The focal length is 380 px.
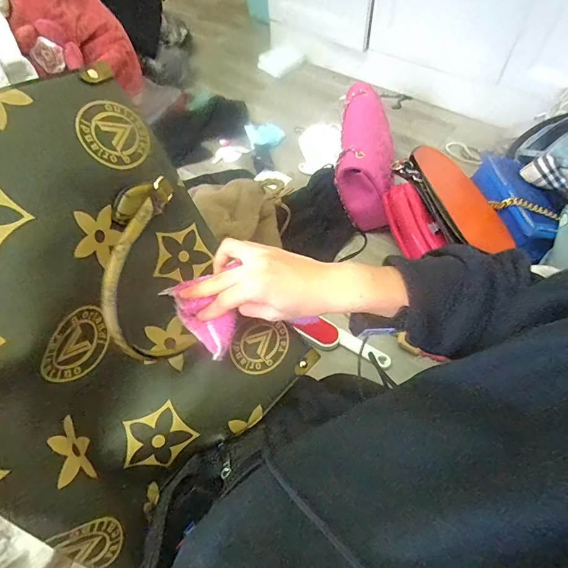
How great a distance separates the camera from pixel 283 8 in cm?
124.7

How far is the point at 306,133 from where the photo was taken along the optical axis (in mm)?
1051

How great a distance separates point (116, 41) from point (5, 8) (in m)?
0.219

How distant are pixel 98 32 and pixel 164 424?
93.6cm

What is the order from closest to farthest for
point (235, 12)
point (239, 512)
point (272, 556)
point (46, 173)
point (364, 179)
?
point (272, 556)
point (239, 512)
point (46, 173)
point (364, 179)
point (235, 12)

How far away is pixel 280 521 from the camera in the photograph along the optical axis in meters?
0.238

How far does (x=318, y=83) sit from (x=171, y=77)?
0.449m

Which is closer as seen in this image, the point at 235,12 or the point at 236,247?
the point at 236,247

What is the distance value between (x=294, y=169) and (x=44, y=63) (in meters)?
0.605

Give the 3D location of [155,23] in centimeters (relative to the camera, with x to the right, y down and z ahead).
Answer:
(-37.8, -76.7, 112.9)

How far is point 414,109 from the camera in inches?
43.92

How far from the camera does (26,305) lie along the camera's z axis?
1.022 feet

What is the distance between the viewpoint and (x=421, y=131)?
1105 mm

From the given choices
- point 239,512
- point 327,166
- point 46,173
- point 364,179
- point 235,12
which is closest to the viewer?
point 239,512

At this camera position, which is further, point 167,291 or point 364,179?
point 364,179

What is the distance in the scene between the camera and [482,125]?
1.021m

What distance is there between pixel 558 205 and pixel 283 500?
33.51 inches

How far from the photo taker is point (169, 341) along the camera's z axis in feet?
1.292

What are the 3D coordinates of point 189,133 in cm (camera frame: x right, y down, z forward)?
(-26.5, -42.1, 107.5)

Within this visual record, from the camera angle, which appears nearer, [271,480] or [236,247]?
[271,480]

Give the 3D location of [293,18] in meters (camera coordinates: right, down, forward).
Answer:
(0.031, -0.865, 1.250)

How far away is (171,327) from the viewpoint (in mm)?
398

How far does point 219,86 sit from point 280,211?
2.428 feet
